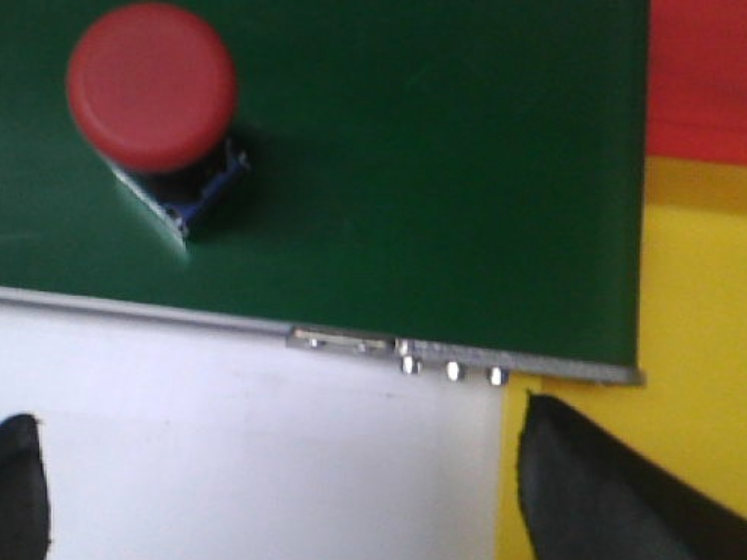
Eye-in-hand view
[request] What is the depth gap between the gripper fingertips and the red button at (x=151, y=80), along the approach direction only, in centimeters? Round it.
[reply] 7
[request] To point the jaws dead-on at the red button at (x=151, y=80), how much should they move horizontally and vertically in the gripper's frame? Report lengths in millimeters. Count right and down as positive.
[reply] -31, -50
